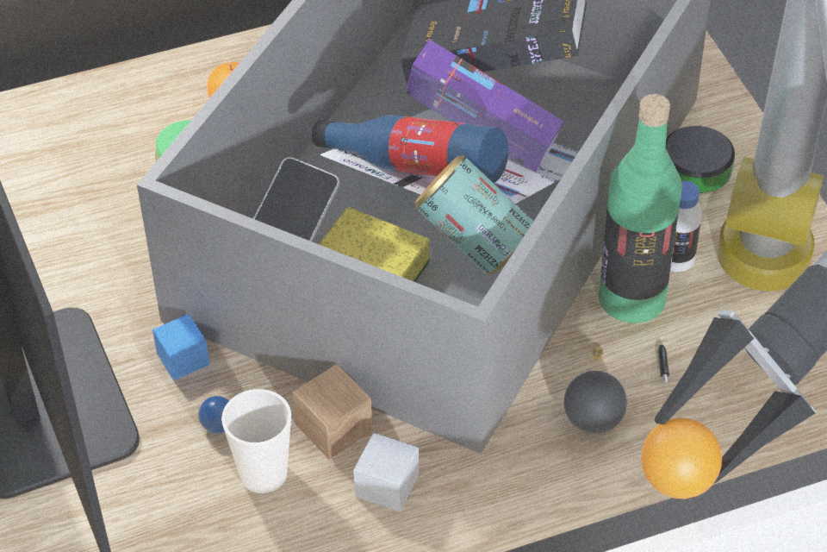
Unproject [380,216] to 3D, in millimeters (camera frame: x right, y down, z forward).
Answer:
(-39, -69, 2235)

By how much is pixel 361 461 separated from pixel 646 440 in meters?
0.333

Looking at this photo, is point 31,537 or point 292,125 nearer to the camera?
point 31,537

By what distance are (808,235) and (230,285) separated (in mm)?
647

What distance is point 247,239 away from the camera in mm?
1947

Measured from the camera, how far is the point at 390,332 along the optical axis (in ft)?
6.365

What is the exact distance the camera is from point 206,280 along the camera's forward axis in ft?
6.687

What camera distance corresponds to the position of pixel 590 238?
2119 mm

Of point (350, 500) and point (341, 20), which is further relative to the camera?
point (341, 20)

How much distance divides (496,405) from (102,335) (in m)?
0.455

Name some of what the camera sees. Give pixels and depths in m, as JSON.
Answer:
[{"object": "block", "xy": [181, 347], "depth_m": 2.059}, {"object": "bottle", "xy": [417, 144], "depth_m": 2.047}]

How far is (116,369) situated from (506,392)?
0.431m

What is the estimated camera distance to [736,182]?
6.863 feet

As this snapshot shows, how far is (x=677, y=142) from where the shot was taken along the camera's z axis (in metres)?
2.264

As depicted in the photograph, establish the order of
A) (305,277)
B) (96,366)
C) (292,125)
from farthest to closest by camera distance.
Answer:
(292,125), (96,366), (305,277)

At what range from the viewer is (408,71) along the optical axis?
217.8cm

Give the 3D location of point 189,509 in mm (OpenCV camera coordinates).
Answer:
(-231, 241, 1976)

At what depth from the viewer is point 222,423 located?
1.922 m
